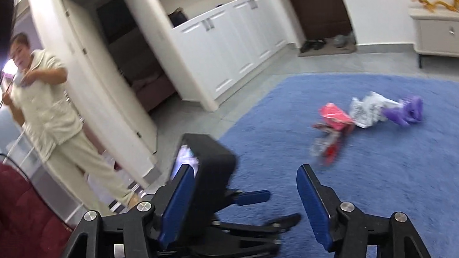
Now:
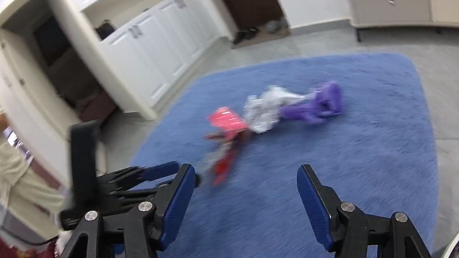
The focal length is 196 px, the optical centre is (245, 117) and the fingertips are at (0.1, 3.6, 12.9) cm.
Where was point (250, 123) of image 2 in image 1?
[355, 119]
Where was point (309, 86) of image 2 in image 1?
[397, 98]
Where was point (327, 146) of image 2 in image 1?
[410, 144]
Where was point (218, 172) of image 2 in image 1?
[328, 155]
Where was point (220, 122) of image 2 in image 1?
[331, 115]
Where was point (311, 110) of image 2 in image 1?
[402, 115]
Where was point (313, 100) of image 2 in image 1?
[404, 107]
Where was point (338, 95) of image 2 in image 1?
[420, 108]
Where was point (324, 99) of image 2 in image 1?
[412, 109]
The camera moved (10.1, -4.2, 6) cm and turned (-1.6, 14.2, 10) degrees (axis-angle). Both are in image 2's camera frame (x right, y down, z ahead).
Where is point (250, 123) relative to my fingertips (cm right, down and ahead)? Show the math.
Match in image 1: (355, 119)
Lens distortion: too large to triangulate
Depth by eye ≈ 29.3 cm
Right of the camera = (x − centre x) × depth ÷ focal length = (250 − 245) × 29.3 ÷ 196 = 0.7 cm
Down from the camera = (y − centre y) × depth ÷ focal length = (123 − 117) × 29.3 ÷ 196 = 0.9 cm
Offset = (right, down, depth) − fingertips = (0.7, 0.9, 29.3) − (0.1, 3.6, 12.9) = (0.6, -2.7, 16.4) cm
Would closing now pinch that exact spot? no
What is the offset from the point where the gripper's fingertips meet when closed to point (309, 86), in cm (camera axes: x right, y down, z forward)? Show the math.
Match in image 1: (397, 98)
Lens distortion: too large to triangulate
Depth by eye ≈ 32.2 cm
Right of the camera ≈ 11.0 cm
Down from the camera ≈ -5.4 cm
Offset = (right, down, depth) − fingertips = (11.0, -5.4, 32.2) − (0.1, 3.6, 12.9) = (10.9, -9.0, 19.3) cm
Would closing now pinch that exact spot? no
